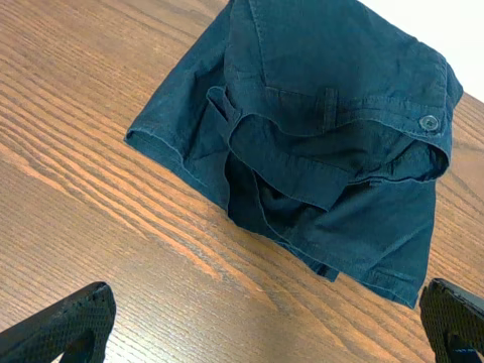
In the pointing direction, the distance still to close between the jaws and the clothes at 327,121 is 24 cm.
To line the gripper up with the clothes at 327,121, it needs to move 6 cm to the right.
